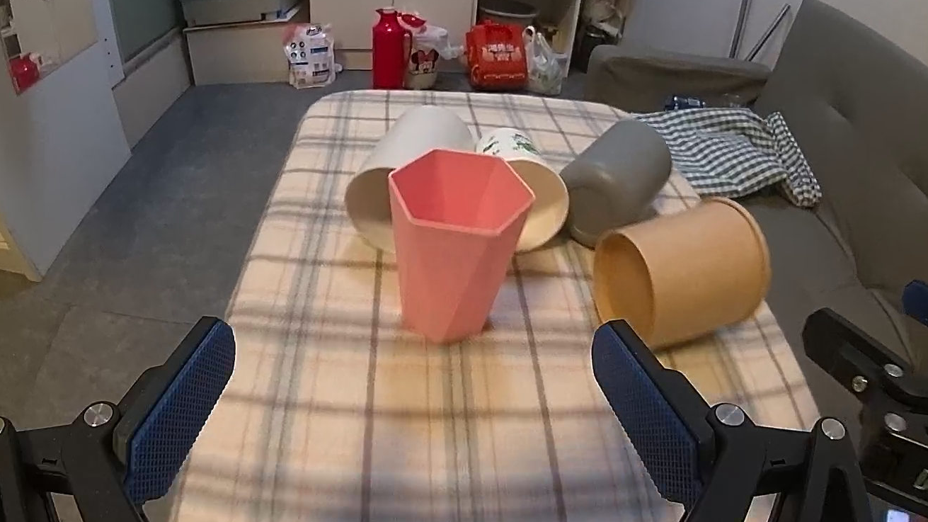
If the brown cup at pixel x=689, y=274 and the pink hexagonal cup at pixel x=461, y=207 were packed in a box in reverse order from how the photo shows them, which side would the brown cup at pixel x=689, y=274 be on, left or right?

left

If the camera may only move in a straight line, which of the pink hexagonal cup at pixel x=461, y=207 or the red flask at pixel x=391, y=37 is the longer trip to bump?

the red flask

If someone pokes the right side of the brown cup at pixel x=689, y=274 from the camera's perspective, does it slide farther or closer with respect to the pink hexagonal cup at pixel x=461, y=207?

closer

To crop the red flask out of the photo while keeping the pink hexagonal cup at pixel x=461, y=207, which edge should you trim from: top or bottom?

top

